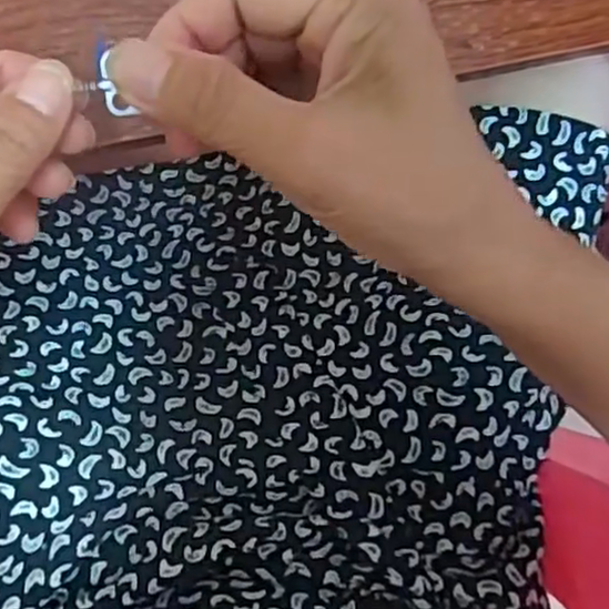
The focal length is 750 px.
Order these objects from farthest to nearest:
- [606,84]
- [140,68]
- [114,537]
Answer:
[606,84]
[114,537]
[140,68]

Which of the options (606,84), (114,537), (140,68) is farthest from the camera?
(606,84)

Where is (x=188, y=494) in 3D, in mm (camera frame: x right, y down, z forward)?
(-59, 94, 384)

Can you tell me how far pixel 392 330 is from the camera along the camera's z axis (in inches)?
16.36

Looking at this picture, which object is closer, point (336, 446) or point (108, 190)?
point (336, 446)

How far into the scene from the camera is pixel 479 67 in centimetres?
30.9

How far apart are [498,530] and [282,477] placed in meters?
0.12

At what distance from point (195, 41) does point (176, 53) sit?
0.047 feet

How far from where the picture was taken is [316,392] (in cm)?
41.3

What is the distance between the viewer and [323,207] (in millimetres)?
198

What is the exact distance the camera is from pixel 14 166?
19.3cm

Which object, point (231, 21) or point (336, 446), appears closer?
point (231, 21)

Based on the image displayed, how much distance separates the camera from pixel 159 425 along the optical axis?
396 millimetres

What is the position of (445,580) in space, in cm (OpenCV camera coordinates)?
(6.9, 13.7, 39.7)

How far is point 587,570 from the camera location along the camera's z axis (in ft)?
1.35

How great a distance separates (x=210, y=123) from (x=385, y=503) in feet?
0.86

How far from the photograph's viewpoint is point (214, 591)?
0.38 metres

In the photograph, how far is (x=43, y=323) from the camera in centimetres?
41.1

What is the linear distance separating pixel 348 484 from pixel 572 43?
237 mm

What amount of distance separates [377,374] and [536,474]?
0.339 ft

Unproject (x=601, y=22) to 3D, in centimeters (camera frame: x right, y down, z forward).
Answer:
(12.5, -11.9, 31.8)

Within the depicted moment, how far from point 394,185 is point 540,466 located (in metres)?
0.28
